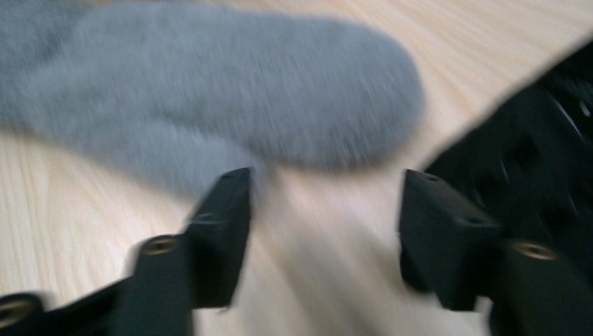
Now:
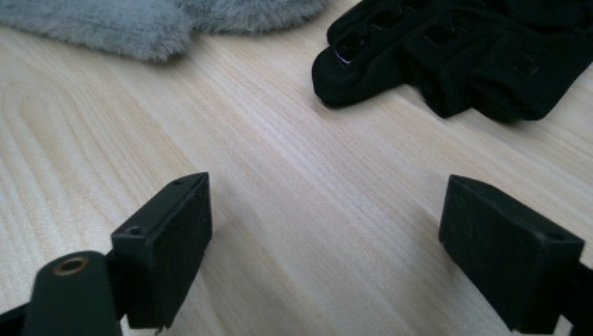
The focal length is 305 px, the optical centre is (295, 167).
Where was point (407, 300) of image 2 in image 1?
out of view
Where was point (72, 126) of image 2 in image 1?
hidden
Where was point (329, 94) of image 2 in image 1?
[419, 282]
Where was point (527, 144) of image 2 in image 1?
out of view
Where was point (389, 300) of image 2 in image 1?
out of view
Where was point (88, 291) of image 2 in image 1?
on the gripper
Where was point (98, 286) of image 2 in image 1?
on the gripper
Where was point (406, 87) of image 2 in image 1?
hidden
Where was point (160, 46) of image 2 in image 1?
hidden
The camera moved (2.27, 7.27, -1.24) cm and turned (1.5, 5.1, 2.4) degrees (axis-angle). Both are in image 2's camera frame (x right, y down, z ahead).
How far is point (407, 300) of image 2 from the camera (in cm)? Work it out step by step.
Same point in image 1: out of view, so can't triangulate
Depth ≈ 9.4 cm
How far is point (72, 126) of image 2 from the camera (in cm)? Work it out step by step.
Same point in image 1: hidden, so can't triangulate
Depth ≈ 12.6 cm
